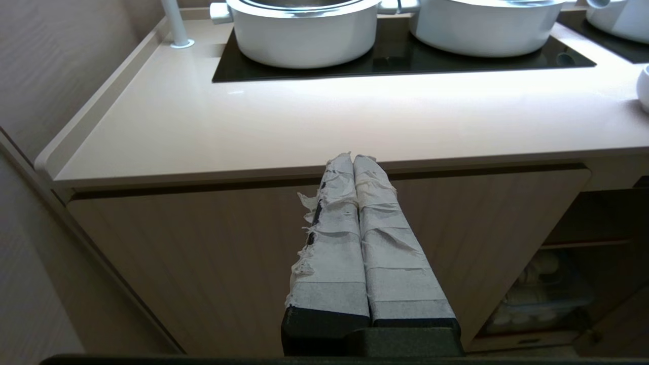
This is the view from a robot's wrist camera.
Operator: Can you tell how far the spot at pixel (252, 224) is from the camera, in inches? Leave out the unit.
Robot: 21.9
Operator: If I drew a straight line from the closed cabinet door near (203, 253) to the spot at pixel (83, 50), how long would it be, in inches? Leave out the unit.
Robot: 18.2
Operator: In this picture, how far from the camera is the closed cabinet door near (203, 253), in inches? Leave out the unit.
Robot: 23.7
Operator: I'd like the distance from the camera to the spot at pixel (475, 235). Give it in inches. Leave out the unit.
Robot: 24.7
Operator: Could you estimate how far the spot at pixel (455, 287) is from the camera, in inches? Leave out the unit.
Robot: 30.1
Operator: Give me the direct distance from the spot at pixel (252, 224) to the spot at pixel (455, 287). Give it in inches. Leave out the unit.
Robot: 19.7
